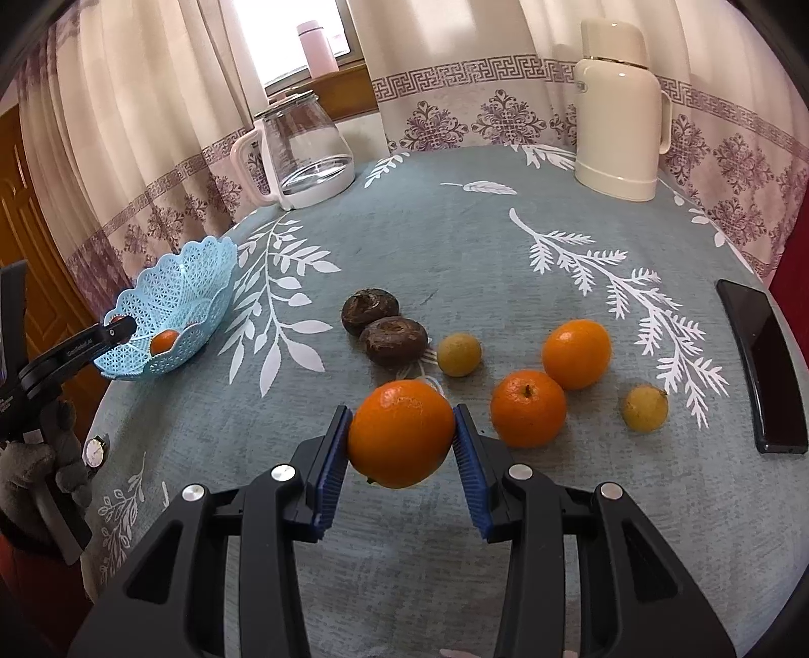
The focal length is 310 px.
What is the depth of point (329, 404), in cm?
19.6
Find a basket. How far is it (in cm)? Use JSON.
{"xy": [167, 283], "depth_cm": 33.0}
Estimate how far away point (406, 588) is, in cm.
10.7
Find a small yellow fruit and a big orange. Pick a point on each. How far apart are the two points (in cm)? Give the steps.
Small yellow fruit: pixel (459, 355), depth ~ 17.7 cm
Big orange: pixel (401, 433), depth ~ 9.6 cm
Difference across the image ~ 3.9 cm
Depth difference = 17.7 - 9.6 = 8.1 cm
Distance = sqrt(difference across the image**2 + depth difference**2) = sqrt(3.9**2 + 8.1**2) = 9.0 cm
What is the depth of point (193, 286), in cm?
34.1
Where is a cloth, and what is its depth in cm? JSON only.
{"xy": [455, 243], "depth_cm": 28.6}
